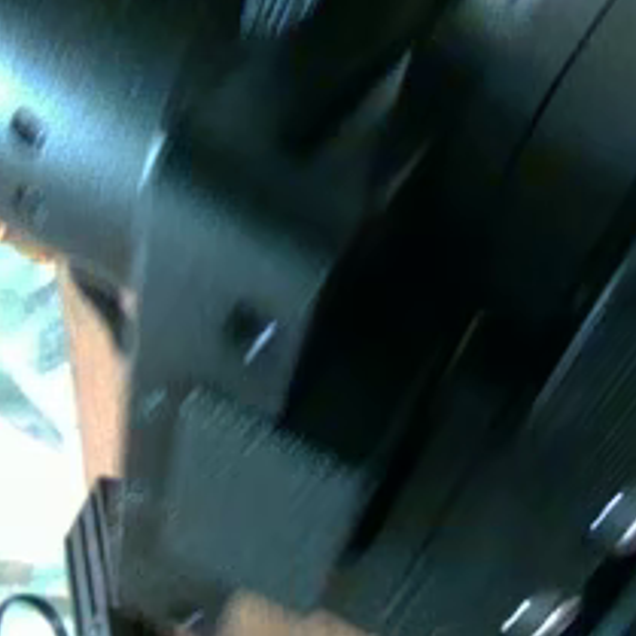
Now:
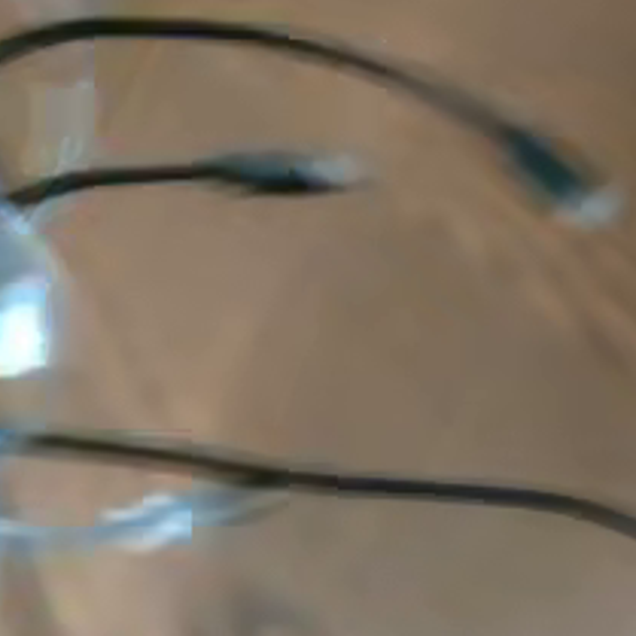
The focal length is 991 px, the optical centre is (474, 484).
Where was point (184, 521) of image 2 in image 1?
hidden
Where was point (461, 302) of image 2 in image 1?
hidden
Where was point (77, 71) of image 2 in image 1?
out of view
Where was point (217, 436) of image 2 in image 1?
hidden
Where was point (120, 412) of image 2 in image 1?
hidden
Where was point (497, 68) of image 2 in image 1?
out of view
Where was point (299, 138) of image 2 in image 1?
out of view
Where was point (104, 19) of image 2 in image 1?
out of view
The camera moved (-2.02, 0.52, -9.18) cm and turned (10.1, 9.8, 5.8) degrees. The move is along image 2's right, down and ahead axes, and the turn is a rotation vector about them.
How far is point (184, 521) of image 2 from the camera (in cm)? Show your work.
Match in image 1: hidden, so can't triangulate
Estimated depth: about 57.9 cm
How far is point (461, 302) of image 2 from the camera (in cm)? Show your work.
Match in image 1: hidden, so can't triangulate
Estimated depth: about 46.1 cm
